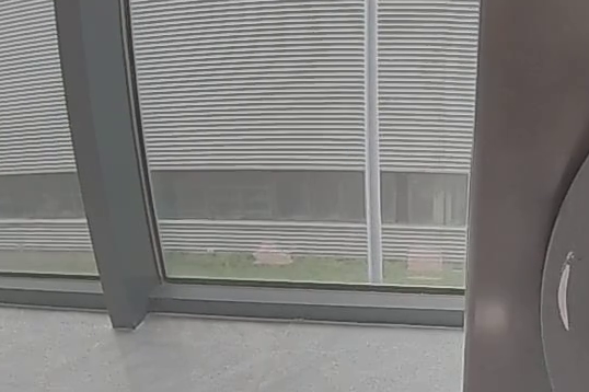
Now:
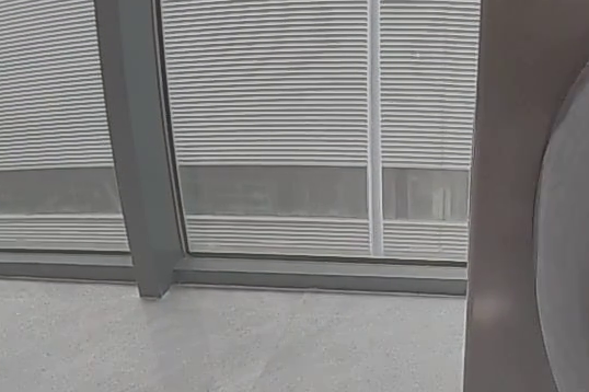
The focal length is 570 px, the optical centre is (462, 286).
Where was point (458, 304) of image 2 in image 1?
[454, 335]
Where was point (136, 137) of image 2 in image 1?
[102, 154]
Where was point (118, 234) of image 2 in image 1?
[89, 259]
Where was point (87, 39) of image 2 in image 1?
[54, 48]
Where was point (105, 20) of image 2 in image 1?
[69, 27]
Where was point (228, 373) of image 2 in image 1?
out of view
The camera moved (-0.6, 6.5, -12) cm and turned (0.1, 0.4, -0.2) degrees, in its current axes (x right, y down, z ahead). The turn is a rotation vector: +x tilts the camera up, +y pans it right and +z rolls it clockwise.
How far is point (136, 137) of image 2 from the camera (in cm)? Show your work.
Match in image 1: (102, 154)
Lens distortion: too large to triangulate
Estimated depth ≈ 118.1 cm
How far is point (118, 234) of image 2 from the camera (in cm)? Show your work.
Match in image 1: (89, 259)
Lens distortion: too large to triangulate
Estimated depth ≈ 141.5 cm
